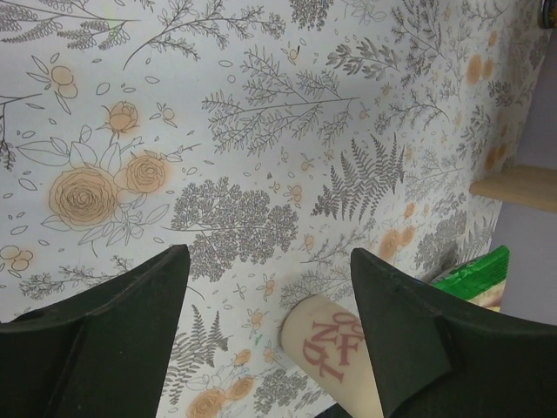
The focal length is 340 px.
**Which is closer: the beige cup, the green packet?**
beige cup

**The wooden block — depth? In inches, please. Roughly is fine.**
21

